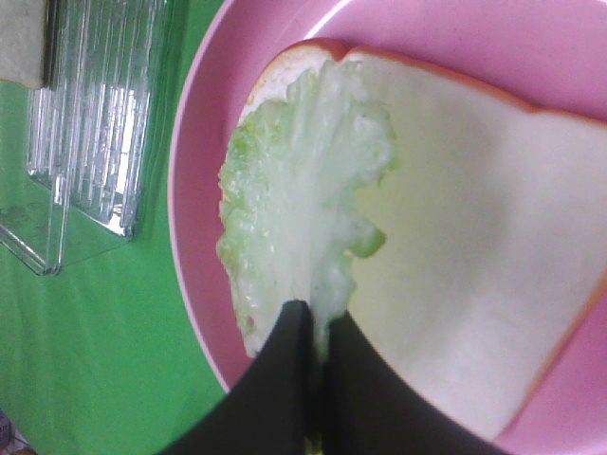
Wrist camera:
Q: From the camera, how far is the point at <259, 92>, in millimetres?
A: 175 mm
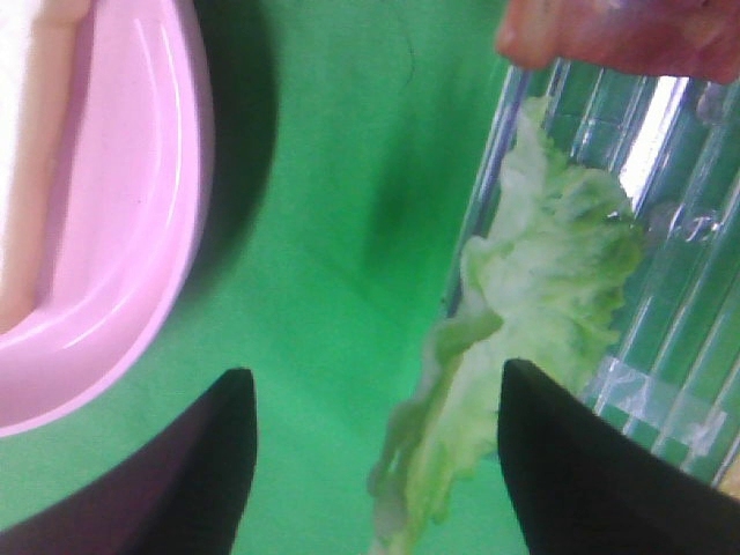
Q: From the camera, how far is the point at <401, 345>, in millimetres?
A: 185 mm
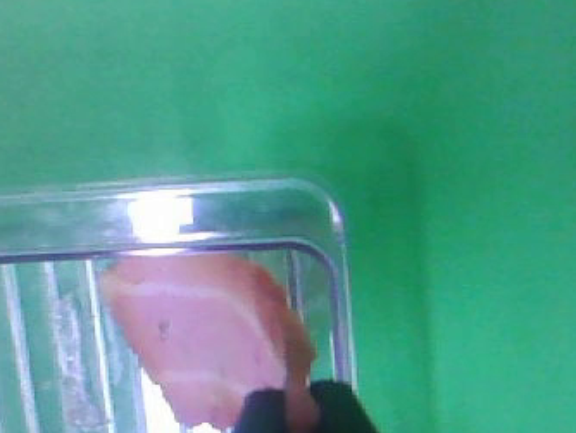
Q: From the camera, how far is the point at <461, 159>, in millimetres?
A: 206 mm
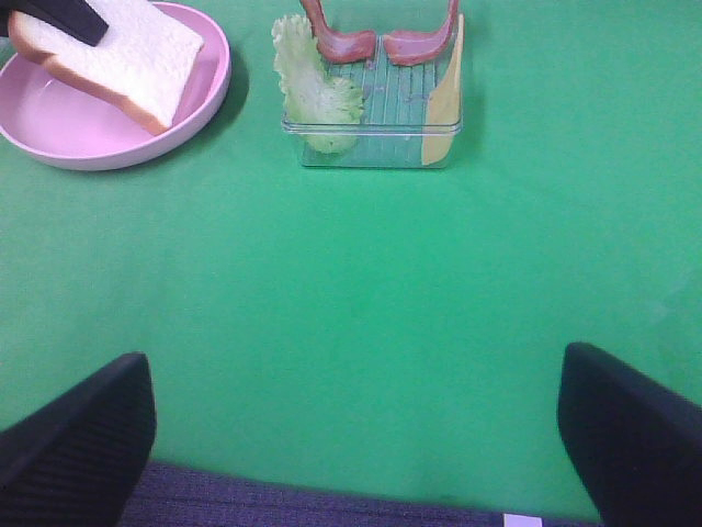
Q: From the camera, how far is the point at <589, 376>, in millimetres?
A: 107 mm
